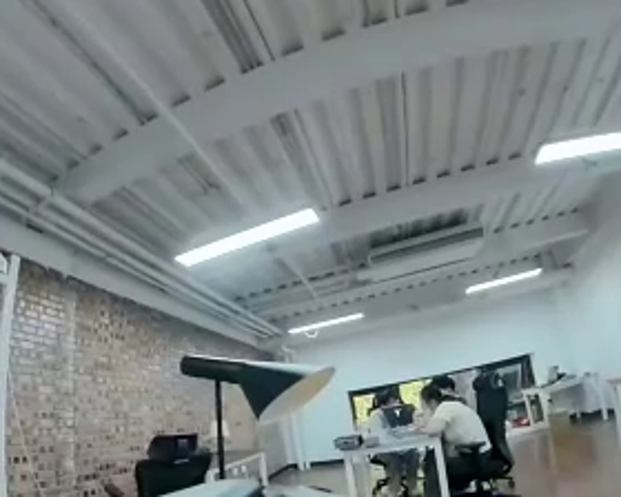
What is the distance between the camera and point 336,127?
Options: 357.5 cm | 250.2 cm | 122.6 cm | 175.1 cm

250.2 cm

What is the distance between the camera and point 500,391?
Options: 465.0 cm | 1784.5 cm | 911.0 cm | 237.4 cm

237.4 cm

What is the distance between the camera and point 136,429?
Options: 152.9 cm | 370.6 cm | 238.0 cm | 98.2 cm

238.0 cm

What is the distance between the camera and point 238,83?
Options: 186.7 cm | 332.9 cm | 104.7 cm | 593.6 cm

186.7 cm

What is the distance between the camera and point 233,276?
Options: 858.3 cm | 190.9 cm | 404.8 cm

404.8 cm

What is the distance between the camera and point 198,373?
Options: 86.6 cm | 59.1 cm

59.1 cm

